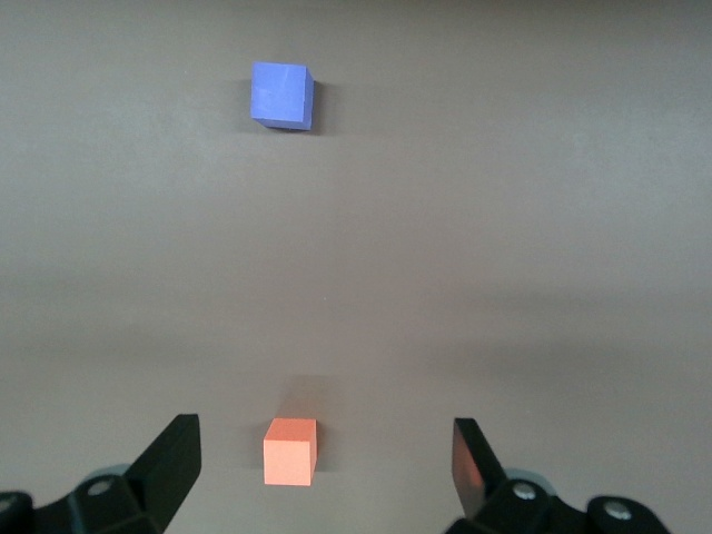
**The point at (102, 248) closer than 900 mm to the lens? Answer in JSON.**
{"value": true}

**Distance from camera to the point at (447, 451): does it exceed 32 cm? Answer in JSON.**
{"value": true}

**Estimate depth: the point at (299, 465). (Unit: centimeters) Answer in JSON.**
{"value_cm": 54.4}

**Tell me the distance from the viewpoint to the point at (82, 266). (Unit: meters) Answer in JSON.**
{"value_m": 0.572}

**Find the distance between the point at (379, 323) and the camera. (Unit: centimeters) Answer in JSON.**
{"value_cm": 57.2}

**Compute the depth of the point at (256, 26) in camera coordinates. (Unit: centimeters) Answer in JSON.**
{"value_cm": 51.6}

